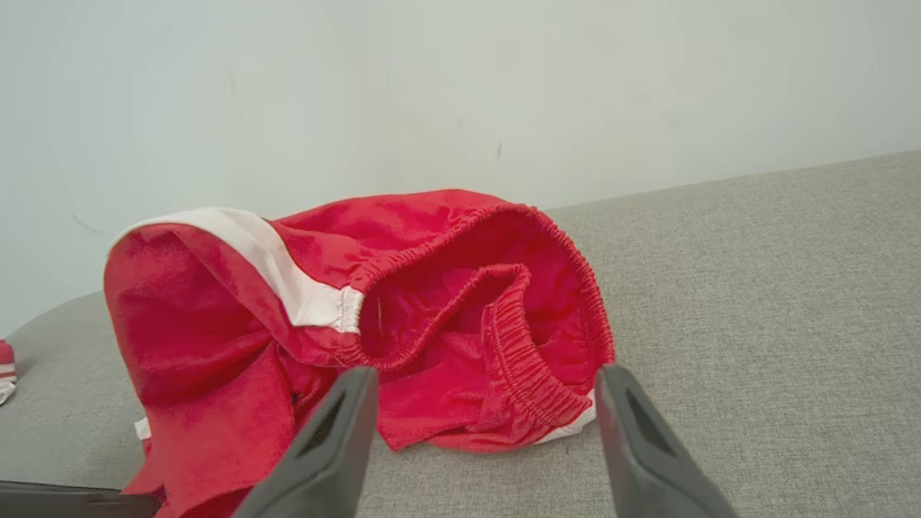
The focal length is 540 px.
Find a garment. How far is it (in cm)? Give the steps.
Location: (416, 305)
Edges: (142, 407), (575, 248)
Size in pixels = √((575 - 142)² + (407 - 248)²) = 461 px
True size ≈ 20.5 cm
Distance from the camera = focal length · true size / size in pixels = 540 · 20.5 / 461 = 24.0 cm
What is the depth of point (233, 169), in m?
0.622
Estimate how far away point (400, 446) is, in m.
0.235
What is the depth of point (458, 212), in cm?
25.5
